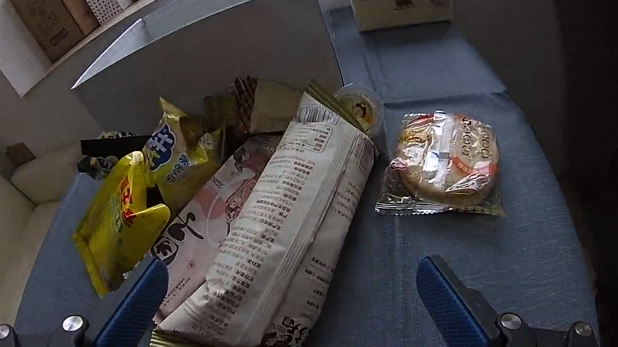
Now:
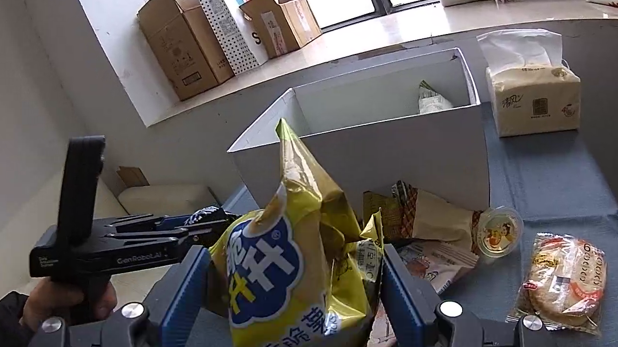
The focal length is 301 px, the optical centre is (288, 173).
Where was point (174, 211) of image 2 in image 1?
[59, 175]
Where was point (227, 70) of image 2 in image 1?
[92, 21]
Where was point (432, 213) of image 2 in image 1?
[273, 101]
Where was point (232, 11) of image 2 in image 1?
out of view
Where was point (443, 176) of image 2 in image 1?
[284, 65]
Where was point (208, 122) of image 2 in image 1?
[74, 75]
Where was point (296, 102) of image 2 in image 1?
[147, 32]
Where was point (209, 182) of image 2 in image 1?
[88, 138]
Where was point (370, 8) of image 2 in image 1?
out of view
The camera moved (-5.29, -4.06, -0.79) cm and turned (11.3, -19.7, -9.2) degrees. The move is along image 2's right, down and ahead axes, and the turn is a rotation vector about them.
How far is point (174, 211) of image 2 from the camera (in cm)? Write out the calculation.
Same point in image 1: (59, 175)
Lens distortion: too large to triangulate
Estimated depth ≈ 102.1 cm
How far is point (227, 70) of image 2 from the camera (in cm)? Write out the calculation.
Same point in image 1: (92, 21)
Lens distortion: too large to triangulate
Estimated depth ≈ 95.7 cm
